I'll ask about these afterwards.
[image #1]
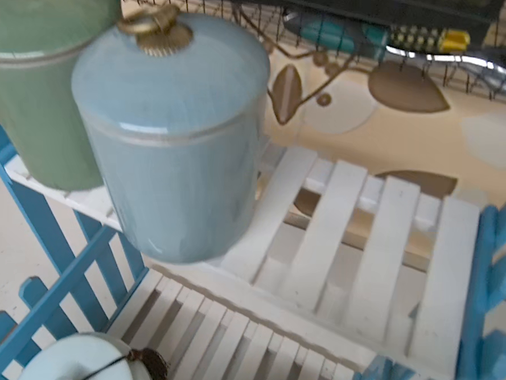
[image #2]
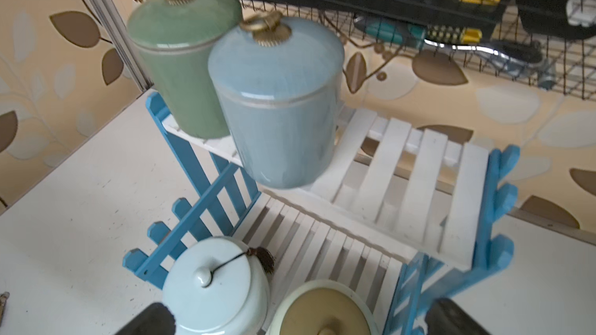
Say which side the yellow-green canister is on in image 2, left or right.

left

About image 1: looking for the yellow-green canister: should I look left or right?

left

